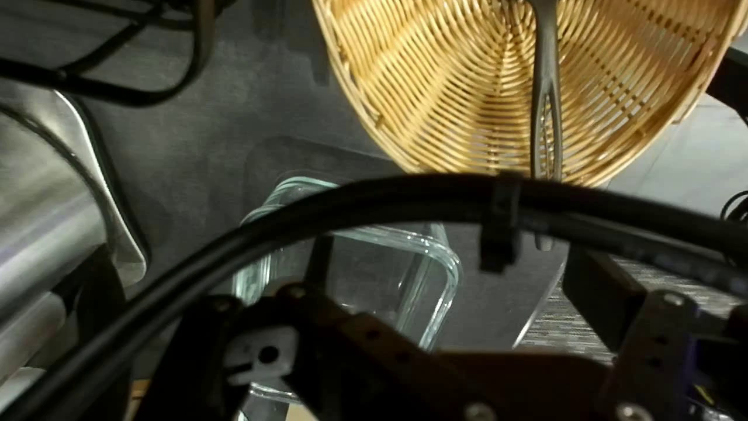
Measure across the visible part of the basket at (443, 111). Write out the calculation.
True size ~ 14.5 cm
Edge pixels: (344, 93), (703, 93)
Size in pixels = 703 - 344 = 359 px
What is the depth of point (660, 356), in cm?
8.6
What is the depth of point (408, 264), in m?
0.310
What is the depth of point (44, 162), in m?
0.249
